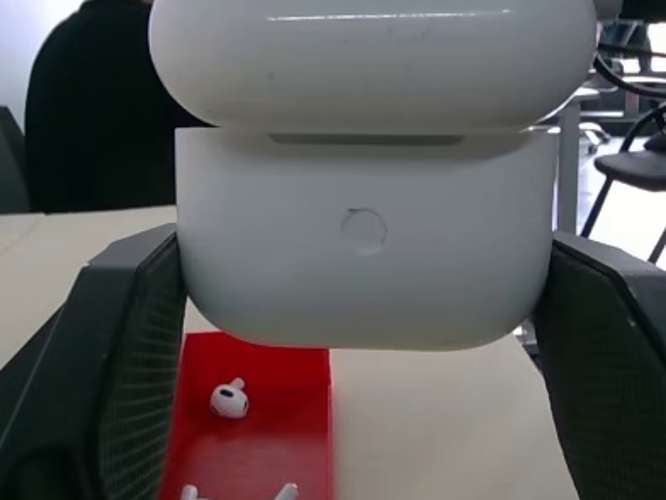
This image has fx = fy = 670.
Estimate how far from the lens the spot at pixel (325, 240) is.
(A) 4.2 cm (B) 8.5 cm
B
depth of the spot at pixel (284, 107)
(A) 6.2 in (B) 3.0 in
B
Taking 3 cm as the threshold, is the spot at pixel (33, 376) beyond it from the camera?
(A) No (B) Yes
B
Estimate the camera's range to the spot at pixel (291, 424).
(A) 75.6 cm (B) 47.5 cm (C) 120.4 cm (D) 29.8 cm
D
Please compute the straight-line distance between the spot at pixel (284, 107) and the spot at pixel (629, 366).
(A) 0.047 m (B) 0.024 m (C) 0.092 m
A
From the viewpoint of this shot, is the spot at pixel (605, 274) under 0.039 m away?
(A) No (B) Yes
A
